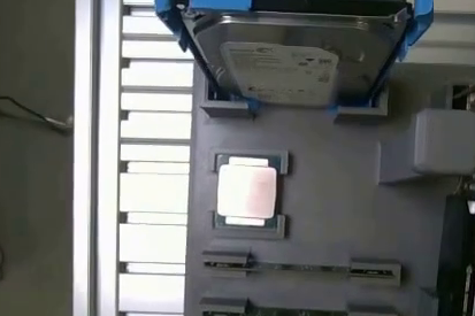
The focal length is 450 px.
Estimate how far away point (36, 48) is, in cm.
119.3
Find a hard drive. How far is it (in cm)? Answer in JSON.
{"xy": [284, 40], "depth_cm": 21.4}
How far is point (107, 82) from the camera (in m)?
0.353
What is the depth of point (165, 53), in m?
0.351
